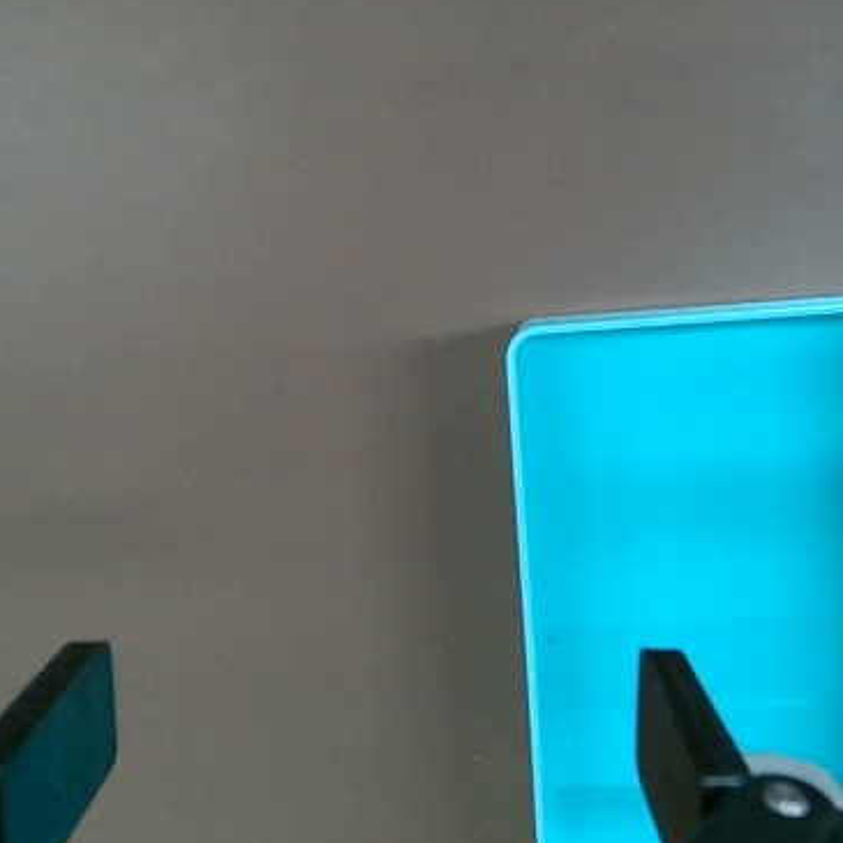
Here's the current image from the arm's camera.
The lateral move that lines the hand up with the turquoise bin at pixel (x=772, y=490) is 209 millimetres to the right.
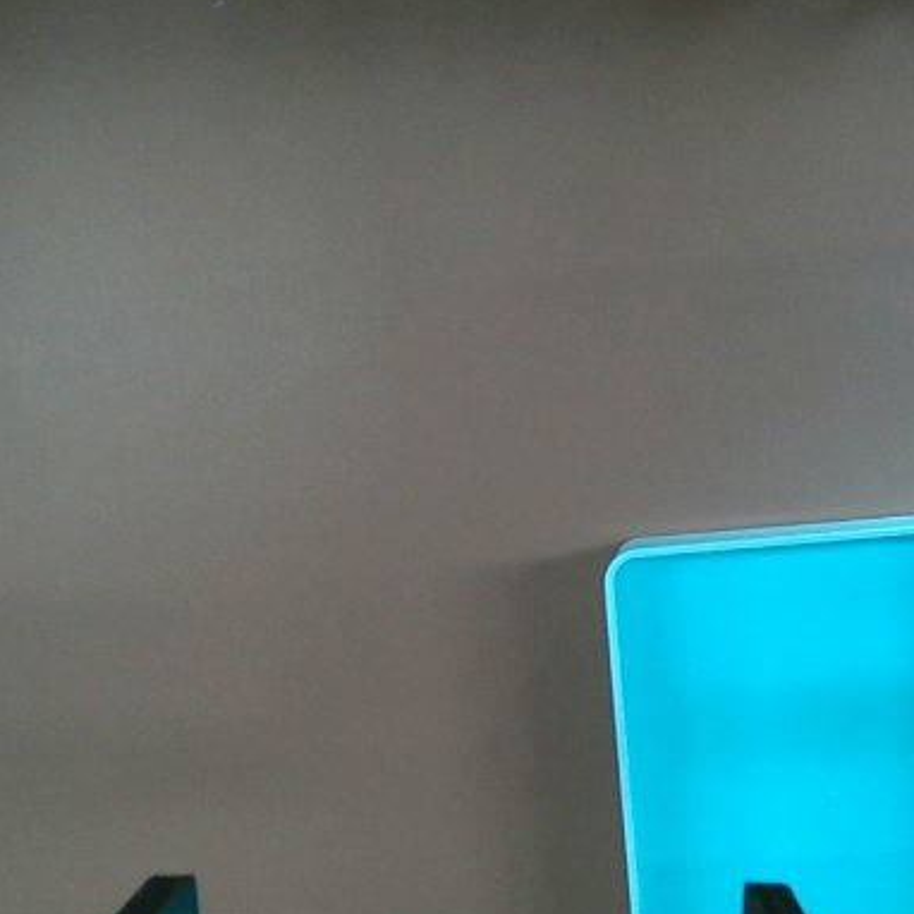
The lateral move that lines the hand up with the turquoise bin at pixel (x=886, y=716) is 207 millimetres to the right.
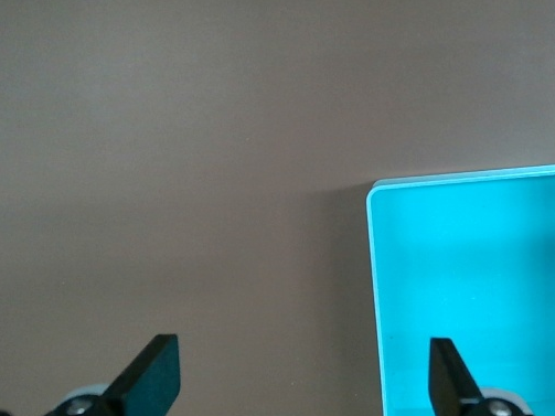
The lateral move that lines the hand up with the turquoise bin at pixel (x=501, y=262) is 210 millimetres to the right.
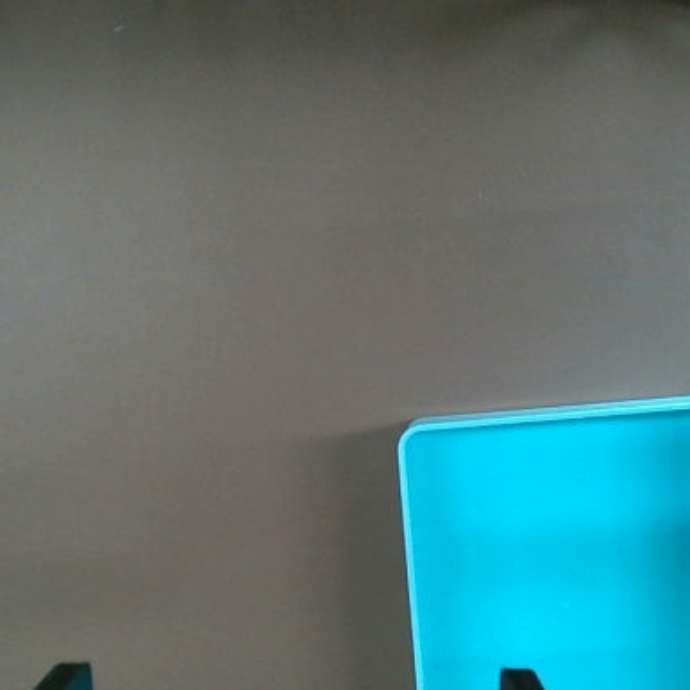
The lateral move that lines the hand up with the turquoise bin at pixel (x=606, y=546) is 210 millimetres to the right.
